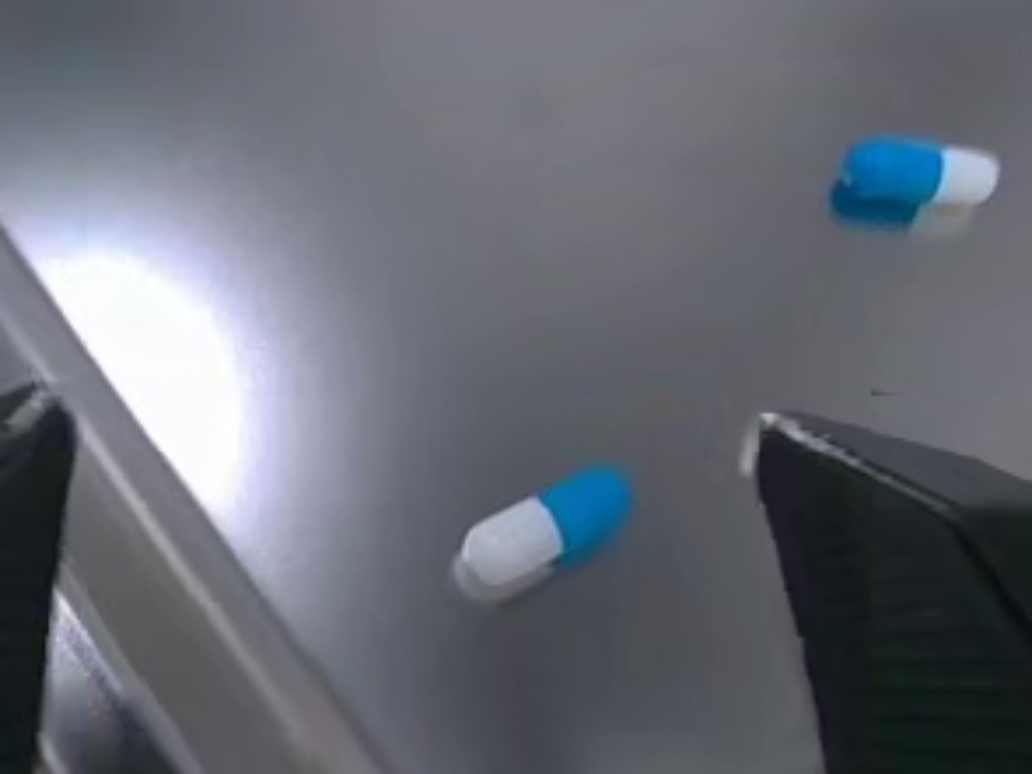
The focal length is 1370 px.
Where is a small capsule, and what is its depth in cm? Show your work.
Pixel: (571, 516)
Endpoints: (455, 580), (629, 490)
Apparent span = sqrt((629 - 455)**2 + (580 - 490)**2) = 196 px
True span ~ 2.3 cm
Distance = focal length * true span / apparent span = 1370 * 2.3 / 196 = 16.1 cm
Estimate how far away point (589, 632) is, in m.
0.154
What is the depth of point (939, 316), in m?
0.176
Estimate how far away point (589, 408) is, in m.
0.168
